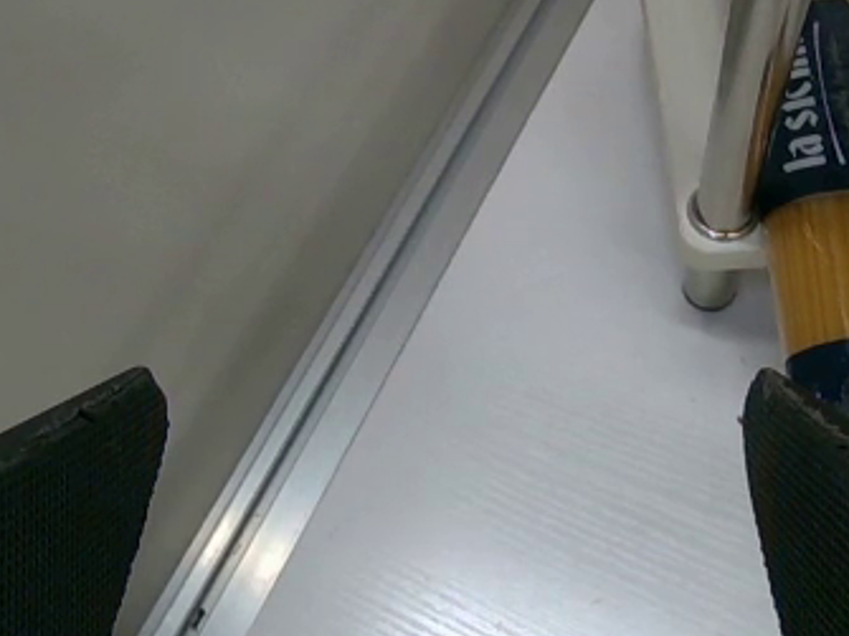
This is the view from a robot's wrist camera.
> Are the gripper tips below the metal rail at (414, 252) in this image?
Yep
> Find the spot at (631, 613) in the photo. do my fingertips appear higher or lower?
Higher
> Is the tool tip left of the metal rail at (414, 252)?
Nope
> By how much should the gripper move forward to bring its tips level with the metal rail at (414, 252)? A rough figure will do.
10 inches
